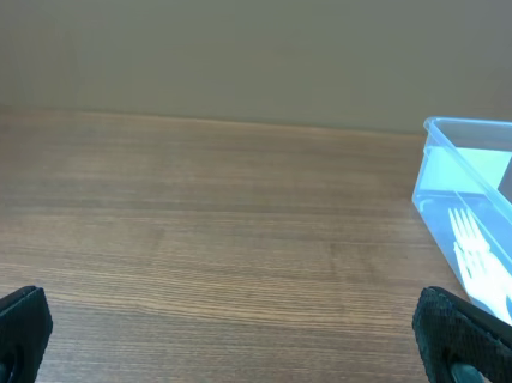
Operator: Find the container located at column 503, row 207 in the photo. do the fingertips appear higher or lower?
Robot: Lower.
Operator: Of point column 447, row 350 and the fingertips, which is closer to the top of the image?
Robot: The fingertips.
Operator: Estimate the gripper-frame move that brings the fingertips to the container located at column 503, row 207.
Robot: 7.7 in right, 3.0 in down and 6.7 in forward.
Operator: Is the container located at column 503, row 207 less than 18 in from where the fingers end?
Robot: Yes.
